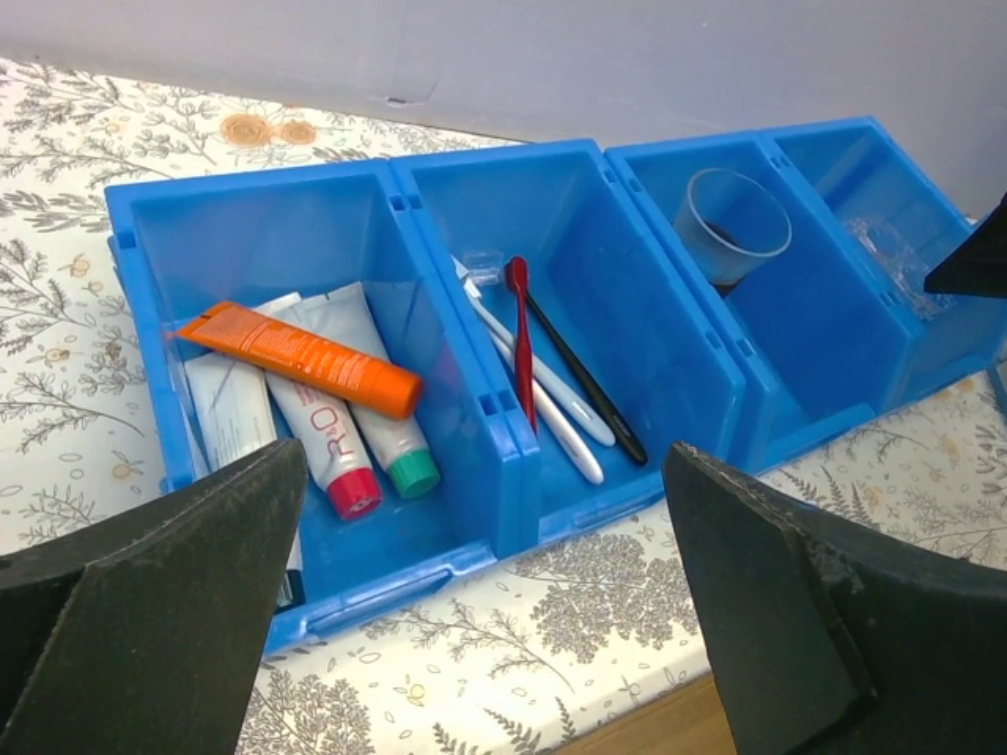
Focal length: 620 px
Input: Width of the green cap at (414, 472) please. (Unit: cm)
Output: Roughly 3 cm.
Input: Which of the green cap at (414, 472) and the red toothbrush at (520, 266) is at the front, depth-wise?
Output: The green cap.
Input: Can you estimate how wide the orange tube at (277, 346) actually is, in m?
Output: Roughly 0.03 m.
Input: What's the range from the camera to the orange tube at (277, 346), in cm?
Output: Roughly 36 cm.
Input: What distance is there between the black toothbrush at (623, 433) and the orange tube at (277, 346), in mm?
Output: Roughly 240 mm.
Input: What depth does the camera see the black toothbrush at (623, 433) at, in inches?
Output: Roughly 17 in.
